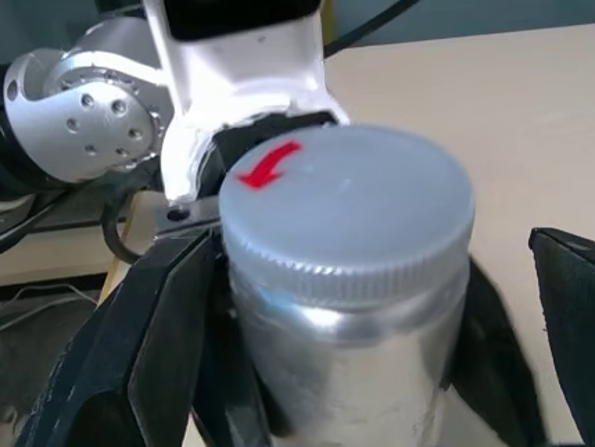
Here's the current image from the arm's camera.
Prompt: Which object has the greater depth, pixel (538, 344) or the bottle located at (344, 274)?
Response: Pixel (538, 344).

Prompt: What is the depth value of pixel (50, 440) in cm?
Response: About 6.7cm.

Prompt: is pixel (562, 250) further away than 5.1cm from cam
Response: Yes.

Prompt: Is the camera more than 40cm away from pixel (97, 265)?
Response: Yes.

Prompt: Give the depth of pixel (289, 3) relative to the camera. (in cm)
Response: About 14.7cm.

